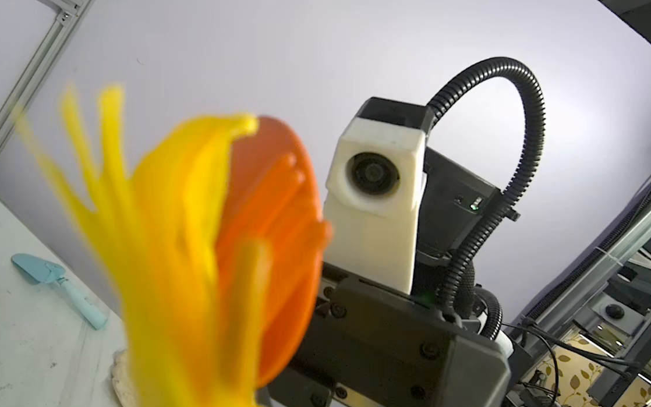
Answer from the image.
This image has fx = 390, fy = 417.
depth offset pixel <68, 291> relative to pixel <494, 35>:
-13.3 cm
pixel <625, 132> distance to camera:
78.9 cm
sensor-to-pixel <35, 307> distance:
55.7 cm
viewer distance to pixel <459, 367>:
16.6 cm
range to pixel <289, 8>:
71.4 cm
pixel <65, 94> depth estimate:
69.5 cm
